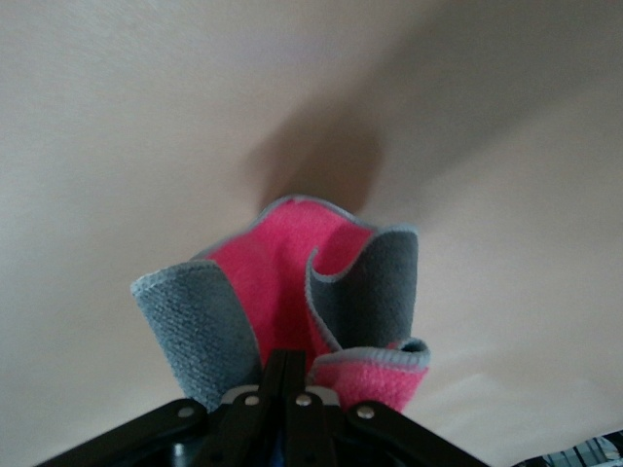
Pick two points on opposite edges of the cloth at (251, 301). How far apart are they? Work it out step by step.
True size ~ 12.7 cm
Edges: (137, 301), (414, 303)
Size in the image = sqrt((414 - 137)**2 + (303 - 301)**2) = 277 px
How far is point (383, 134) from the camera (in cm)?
23.8
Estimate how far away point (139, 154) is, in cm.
23.9
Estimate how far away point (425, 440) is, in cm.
9.7
